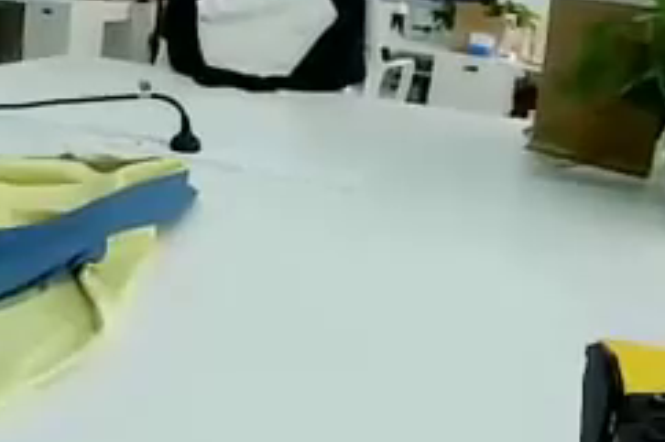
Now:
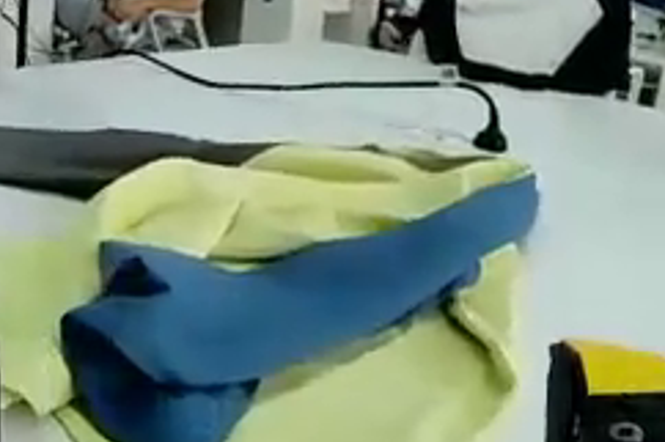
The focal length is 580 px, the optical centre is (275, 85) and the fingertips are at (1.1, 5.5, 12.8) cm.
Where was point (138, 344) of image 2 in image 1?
out of view
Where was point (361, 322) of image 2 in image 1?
[6, 284]
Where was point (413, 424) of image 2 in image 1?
[27, 349]
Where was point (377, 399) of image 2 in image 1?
[8, 334]
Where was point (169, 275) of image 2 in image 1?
out of view
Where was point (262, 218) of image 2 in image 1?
out of view
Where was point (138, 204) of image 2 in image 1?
out of view
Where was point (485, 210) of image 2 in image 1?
[132, 201]
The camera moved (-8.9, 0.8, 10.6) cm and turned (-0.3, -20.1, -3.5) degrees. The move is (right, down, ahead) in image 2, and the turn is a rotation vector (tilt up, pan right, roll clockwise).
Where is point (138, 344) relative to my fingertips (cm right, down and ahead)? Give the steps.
Same point in image 1: out of view, so can't triangulate
Estimated depth ≈ 16.6 cm
Right of the camera ≈ -4.3 cm
Down from the camera ≈ 8.2 cm
From the fingertips = (right, down, depth) − fingertips = (-4.3, 8.2, 16.6) − (1.1, 5.5, 12.8) = (-5.4, 2.7, 3.8) cm
Between the fingers? no
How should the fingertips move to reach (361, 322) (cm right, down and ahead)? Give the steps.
Same point in image 1: (6, 284)
Lens distortion: too large to triangulate
Estimated depth ≈ 22.4 cm
Right of the camera ≈ 3.6 cm
Down from the camera ≈ 9.8 cm
From the fingertips = (right, down, depth) − fingertips = (3.6, 9.8, 22.4) − (1.1, 5.5, 12.8) = (2.5, 4.3, 9.6) cm
Between the fingers? no
